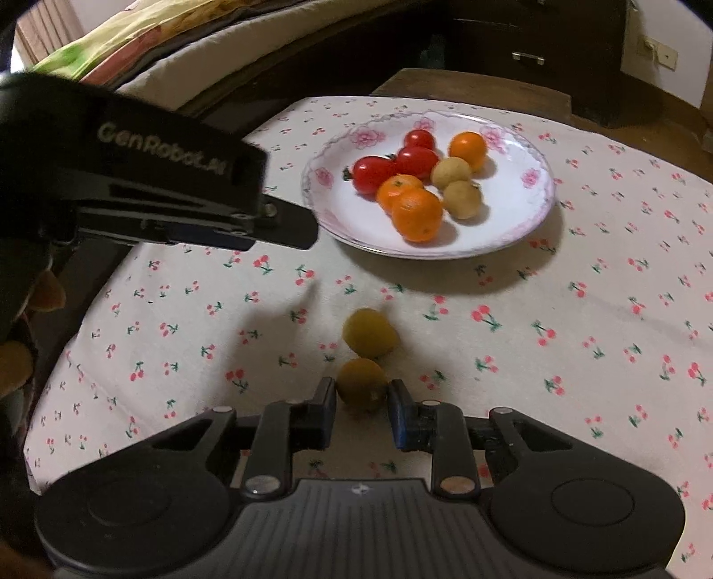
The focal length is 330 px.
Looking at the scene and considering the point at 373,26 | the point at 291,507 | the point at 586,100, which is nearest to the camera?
the point at 291,507

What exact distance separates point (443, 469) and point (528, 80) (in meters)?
1.073

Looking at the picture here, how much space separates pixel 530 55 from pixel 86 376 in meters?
1.137

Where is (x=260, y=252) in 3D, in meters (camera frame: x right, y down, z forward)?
(-0.076, -0.044, 0.246)

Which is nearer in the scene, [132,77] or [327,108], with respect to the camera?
[132,77]

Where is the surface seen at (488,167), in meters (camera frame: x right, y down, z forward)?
(0.106, -0.117, 0.241)

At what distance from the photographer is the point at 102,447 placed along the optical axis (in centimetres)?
18.0

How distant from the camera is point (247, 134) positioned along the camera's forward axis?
373mm

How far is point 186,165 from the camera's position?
64 millimetres

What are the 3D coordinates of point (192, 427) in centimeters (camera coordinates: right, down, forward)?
(-4.4, 3.1, 7.6)

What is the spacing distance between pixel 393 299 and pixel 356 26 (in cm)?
59.6

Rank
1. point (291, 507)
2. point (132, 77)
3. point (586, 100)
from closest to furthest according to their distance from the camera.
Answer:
point (291, 507)
point (132, 77)
point (586, 100)

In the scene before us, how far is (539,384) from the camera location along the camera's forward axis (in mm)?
158

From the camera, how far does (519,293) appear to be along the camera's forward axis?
0.616 feet

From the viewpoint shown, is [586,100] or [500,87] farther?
[586,100]

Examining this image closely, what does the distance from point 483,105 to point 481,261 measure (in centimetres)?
27.1

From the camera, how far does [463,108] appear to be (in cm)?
31.1

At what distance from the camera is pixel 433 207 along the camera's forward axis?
191 millimetres

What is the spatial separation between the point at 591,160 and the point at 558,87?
2.469 ft

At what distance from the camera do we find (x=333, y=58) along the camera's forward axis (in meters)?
0.455

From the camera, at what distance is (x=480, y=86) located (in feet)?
1.222

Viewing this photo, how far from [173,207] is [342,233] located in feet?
0.423

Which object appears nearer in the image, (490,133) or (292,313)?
(292,313)
